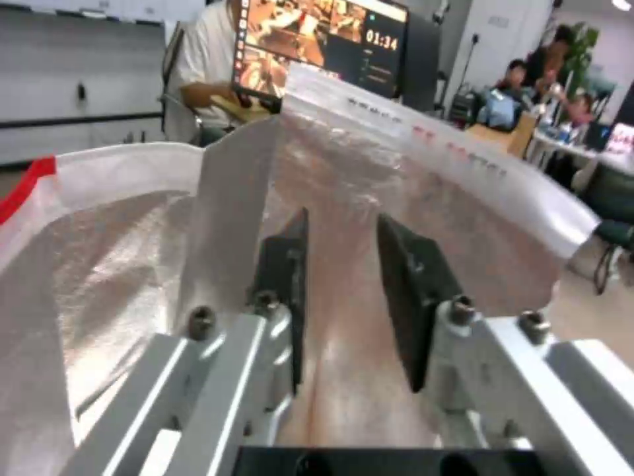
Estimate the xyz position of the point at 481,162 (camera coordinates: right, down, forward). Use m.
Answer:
(0.132, -0.045, 0.257)

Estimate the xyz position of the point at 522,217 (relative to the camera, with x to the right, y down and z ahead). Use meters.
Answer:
(0.147, -0.011, 0.228)

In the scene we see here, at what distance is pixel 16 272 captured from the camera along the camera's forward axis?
155mm

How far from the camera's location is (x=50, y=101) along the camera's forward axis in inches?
86.48

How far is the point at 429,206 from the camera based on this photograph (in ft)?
0.960

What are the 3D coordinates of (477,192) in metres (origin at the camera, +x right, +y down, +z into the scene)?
(0.130, -0.028, 0.259)

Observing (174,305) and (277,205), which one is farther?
(277,205)

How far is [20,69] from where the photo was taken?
2020mm

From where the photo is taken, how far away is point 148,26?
2542mm

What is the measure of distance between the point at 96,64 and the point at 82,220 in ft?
9.096

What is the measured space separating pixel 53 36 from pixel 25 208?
268.5 cm

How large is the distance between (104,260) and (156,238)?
4.0cm

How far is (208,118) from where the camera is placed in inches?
65.32

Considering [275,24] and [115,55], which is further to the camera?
[115,55]

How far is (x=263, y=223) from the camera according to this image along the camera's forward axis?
34.7 centimetres

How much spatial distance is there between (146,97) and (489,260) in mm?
3065

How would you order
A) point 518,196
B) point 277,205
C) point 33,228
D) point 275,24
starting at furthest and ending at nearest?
point 275,24
point 277,205
point 518,196
point 33,228

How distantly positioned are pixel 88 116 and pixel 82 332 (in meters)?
2.787

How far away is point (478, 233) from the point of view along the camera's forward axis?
0.258 meters

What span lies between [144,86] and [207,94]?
1.449m

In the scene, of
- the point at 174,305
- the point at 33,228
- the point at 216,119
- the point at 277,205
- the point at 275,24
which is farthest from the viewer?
the point at 216,119

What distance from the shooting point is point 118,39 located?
7.865ft
